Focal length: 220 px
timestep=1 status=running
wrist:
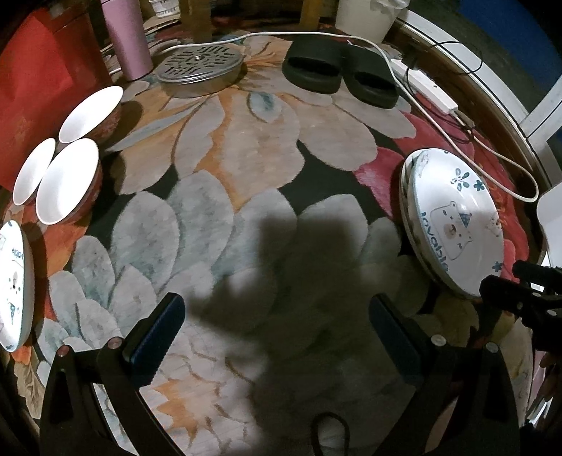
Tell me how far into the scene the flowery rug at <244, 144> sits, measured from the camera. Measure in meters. Approximately 0.24 m
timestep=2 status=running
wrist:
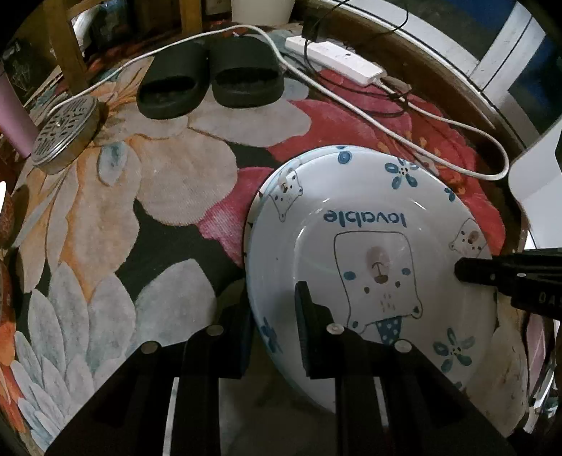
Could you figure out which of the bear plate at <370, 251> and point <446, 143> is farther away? Point <446, 143>
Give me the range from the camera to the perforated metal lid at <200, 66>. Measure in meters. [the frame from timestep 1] Approximately 0.24 m
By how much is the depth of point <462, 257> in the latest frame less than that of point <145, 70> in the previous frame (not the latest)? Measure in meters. 0.14 m
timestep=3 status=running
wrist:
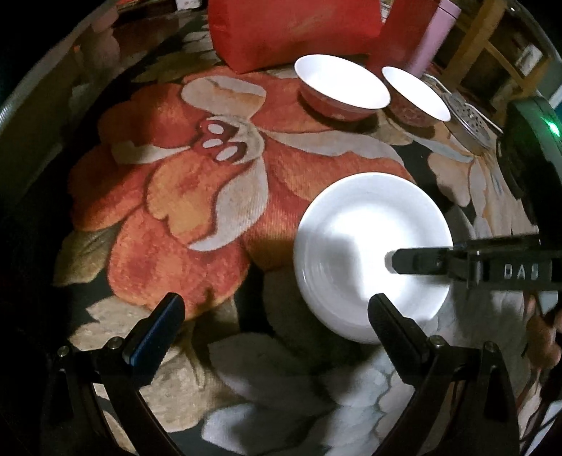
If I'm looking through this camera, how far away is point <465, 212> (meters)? Approximately 0.22 m
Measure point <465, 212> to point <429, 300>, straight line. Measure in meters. Approximately 0.18 m
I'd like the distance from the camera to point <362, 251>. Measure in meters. Approximately 0.16 m
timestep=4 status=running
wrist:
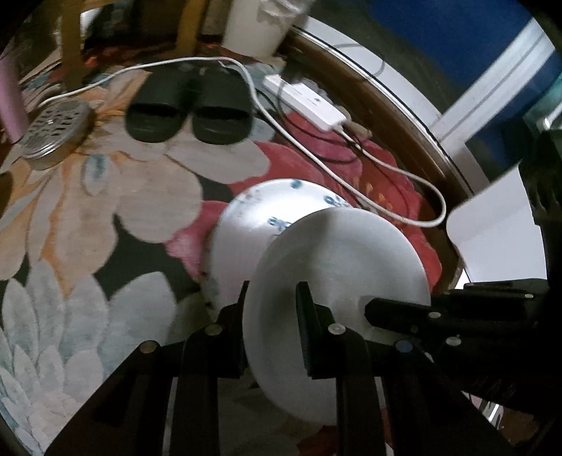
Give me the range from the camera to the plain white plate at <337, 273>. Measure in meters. Approximately 0.14 m
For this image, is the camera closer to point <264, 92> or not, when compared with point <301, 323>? Nope
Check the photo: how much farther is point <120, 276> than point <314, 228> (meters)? Approximately 0.06 m
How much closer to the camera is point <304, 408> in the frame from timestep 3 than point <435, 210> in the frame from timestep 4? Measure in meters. 0.33 m
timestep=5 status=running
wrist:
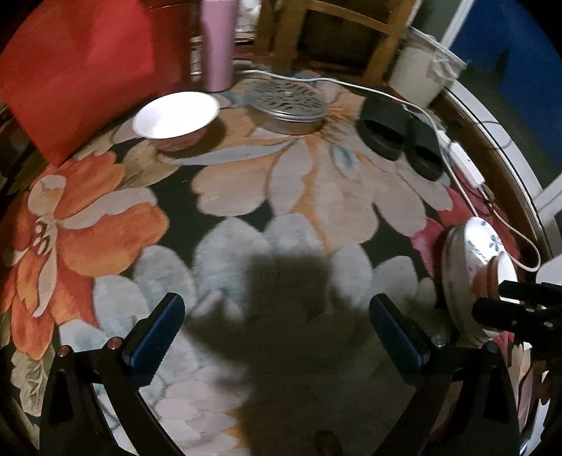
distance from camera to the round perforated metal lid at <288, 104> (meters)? Approximately 0.30 m
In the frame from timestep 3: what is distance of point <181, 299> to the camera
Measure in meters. Approximately 0.10 m
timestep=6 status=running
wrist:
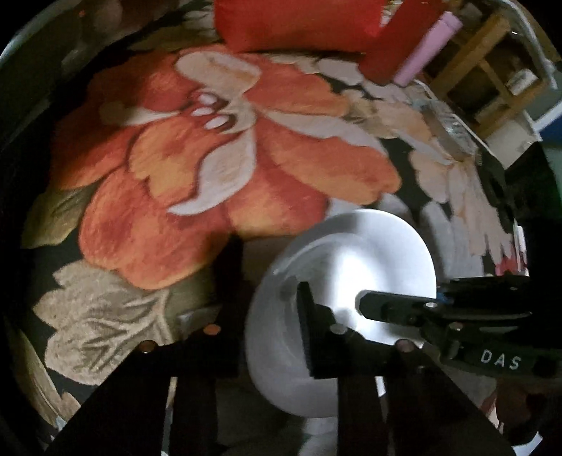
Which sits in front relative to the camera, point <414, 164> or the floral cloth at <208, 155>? The floral cloth at <208, 155>
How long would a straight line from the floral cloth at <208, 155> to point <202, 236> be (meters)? Approximately 0.07 m
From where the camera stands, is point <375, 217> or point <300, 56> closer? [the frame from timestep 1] Point <375, 217>
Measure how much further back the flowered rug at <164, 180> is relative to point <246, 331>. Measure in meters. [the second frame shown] Approximately 0.12 m
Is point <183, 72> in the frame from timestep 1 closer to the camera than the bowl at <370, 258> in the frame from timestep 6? Nope
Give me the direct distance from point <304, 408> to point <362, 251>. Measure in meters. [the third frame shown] Approximately 0.13 m
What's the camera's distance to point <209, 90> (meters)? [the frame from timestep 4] Approximately 0.28 m
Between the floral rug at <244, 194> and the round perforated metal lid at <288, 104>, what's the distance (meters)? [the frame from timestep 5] Approximately 0.17 m
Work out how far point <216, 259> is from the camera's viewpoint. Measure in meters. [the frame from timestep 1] Approximately 0.19 m
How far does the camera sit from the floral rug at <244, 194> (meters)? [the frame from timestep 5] Approximately 0.25 m
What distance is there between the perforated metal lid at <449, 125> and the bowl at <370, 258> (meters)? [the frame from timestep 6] Approximately 0.37 m
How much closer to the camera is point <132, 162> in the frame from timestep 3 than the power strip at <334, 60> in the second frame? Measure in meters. 0.12 m
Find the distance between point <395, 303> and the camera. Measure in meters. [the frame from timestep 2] Approximately 0.13 m
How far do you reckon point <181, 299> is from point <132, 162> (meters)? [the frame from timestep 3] Approximately 0.16 m
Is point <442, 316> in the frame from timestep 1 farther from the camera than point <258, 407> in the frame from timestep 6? Yep
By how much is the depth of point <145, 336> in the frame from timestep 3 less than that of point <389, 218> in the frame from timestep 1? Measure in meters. 0.16 m
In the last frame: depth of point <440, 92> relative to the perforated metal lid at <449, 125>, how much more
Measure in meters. Approximately 0.08 m
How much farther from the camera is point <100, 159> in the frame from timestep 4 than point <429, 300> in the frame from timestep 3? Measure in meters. 0.09 m
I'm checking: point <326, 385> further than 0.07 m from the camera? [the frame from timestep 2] Yep
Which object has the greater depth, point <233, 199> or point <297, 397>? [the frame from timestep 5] Point <233, 199>
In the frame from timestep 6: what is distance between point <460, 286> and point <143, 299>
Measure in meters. Approximately 0.22 m
